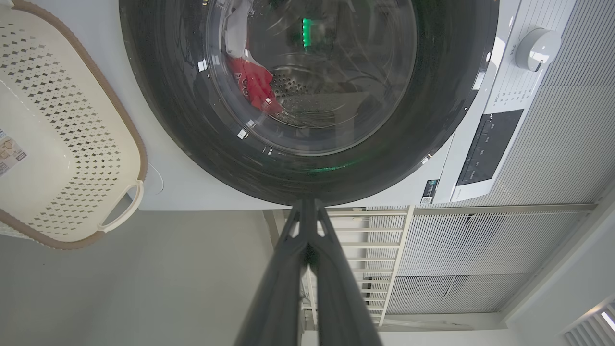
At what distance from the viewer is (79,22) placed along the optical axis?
31.4 cm

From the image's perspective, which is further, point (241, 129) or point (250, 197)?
point (250, 197)

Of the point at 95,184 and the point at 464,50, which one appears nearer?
the point at 464,50

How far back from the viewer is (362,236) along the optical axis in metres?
1.75

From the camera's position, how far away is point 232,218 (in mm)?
1164

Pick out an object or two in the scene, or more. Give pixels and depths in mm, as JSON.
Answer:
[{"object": "round white knob", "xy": [537, 47], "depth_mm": 312}, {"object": "dark control panel", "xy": [487, 146], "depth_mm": 419}]

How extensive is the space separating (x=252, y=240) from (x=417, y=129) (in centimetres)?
126.0

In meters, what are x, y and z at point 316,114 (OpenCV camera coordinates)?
(0.012, -0.133, 0.438)

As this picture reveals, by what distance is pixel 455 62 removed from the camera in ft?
0.99

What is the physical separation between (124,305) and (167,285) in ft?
0.49

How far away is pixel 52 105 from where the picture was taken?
366 mm

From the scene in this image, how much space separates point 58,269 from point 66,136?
24.4 centimetres

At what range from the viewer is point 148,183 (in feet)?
1.64

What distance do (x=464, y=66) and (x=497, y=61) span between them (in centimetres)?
8.8

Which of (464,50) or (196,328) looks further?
(196,328)

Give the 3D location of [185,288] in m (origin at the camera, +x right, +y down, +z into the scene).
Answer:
(-0.417, 0.345, 0.770)

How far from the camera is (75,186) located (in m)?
0.41

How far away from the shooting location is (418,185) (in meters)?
0.47
